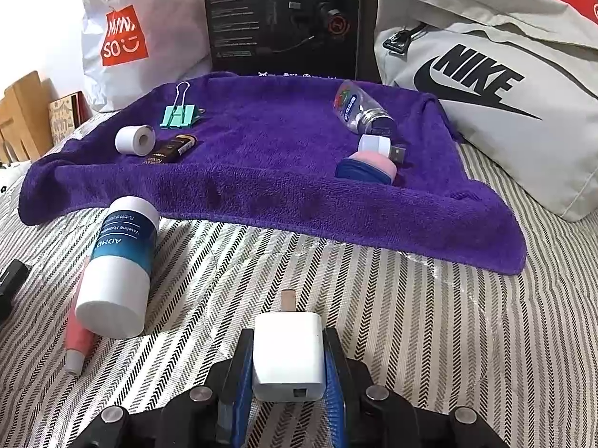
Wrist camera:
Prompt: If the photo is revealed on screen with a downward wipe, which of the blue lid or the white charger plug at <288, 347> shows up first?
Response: the blue lid

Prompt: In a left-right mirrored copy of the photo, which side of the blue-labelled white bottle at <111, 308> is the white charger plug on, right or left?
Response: left

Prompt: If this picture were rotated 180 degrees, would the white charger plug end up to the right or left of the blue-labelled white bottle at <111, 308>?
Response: left

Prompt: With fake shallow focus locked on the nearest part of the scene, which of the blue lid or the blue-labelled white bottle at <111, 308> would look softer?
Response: the blue lid

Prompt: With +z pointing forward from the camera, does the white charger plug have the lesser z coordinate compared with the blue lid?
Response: yes

